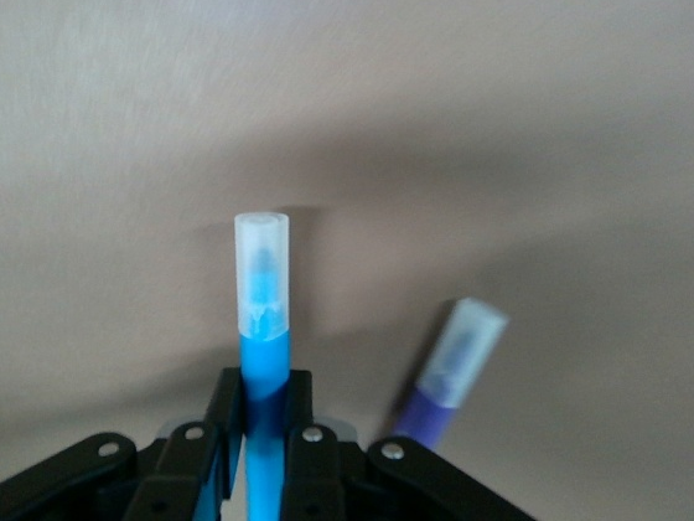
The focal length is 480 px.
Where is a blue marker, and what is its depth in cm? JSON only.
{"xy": [260, 232], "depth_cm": 14.0}
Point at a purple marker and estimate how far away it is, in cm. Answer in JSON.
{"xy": [475, 325], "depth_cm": 16.2}
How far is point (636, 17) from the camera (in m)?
0.147
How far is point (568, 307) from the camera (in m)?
0.169
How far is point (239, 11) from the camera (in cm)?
14.8
